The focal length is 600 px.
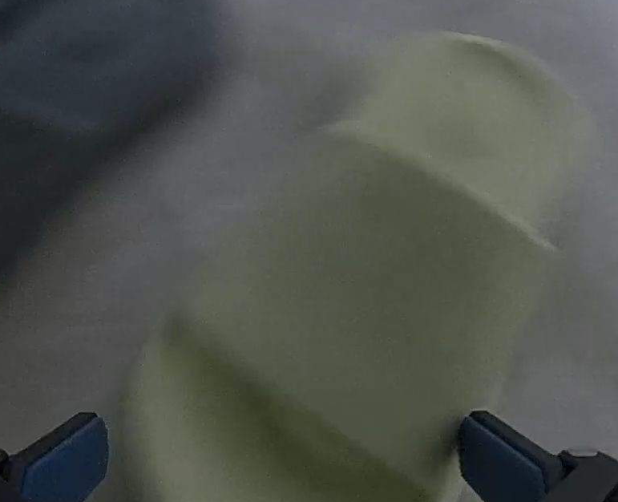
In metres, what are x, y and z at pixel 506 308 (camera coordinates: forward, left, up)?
(0.151, -0.052, -0.015)

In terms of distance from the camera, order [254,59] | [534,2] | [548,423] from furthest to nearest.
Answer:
[534,2] > [254,59] > [548,423]

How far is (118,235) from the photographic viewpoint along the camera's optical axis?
0.225 meters

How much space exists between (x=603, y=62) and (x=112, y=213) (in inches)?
10.81

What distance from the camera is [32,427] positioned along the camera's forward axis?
0.187 meters

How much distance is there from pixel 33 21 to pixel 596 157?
0.895 ft

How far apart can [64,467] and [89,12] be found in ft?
0.711

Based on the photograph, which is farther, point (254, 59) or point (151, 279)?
point (254, 59)

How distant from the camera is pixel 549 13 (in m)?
0.321

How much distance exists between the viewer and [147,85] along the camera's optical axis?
24.0cm

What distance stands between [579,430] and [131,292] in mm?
173

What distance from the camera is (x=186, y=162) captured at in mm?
244

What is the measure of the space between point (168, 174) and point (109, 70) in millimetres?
52

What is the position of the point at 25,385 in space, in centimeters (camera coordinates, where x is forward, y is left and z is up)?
(19.5, 10.2, -4.8)

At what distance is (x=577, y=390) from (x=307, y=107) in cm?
16.5

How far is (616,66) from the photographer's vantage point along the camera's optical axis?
0.996 feet

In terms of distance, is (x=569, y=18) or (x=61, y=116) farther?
(x=569, y=18)

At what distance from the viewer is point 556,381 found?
0.681 ft

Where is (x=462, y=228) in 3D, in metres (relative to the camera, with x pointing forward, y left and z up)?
(0.155, -0.040, 0.006)

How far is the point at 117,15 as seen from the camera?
24.9 centimetres

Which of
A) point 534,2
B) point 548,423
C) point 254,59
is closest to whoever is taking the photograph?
point 548,423

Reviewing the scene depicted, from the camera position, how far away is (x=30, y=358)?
7.85 inches

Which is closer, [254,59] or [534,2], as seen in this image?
[254,59]
